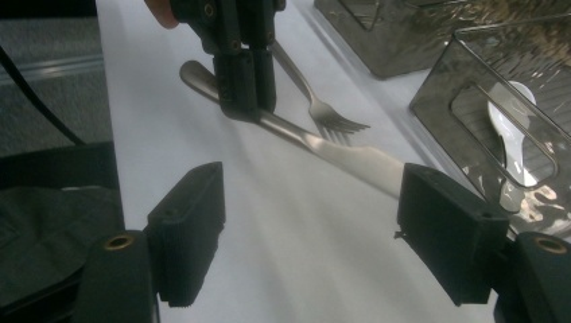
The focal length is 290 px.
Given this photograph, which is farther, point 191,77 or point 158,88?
point 158,88

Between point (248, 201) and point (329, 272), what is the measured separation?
7.0 cm

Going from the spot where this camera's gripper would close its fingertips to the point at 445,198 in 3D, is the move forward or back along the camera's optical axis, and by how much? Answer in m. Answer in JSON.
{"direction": "back", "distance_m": 0.034}

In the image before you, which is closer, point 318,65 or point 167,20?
point 167,20

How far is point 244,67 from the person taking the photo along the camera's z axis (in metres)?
0.158

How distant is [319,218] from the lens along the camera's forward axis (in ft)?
0.661

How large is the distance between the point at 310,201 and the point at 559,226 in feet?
0.517

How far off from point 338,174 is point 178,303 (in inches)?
6.64

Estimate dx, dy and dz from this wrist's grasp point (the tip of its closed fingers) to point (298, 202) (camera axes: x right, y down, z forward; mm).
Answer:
(0, 22, 94)

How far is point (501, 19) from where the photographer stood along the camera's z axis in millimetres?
285

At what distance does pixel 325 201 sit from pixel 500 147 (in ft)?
0.560

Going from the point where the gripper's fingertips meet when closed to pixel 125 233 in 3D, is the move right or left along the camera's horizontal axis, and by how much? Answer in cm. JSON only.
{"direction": "left", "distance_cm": 4.5}

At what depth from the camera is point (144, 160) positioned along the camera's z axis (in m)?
0.208

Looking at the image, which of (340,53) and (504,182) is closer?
(504,182)

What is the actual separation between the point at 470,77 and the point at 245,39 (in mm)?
161

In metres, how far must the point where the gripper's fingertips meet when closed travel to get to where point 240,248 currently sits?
0.093

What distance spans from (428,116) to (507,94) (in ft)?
0.225

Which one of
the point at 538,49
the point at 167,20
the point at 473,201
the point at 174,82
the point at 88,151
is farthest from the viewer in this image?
the point at 88,151

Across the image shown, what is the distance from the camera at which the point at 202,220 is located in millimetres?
79

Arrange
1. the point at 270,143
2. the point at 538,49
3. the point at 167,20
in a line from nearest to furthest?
the point at 167,20, the point at 270,143, the point at 538,49

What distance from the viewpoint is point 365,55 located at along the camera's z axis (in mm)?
297

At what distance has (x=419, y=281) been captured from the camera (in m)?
0.186

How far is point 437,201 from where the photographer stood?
0.081 metres

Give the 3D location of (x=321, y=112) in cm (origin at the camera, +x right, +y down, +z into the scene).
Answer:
(3.2, -4.3, 25.7)

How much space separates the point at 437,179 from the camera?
8.7 cm

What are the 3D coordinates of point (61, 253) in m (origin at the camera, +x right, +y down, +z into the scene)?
(-0.162, 0.067, 0.210)

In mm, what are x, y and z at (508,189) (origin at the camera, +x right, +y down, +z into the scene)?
(159, 20, 207)
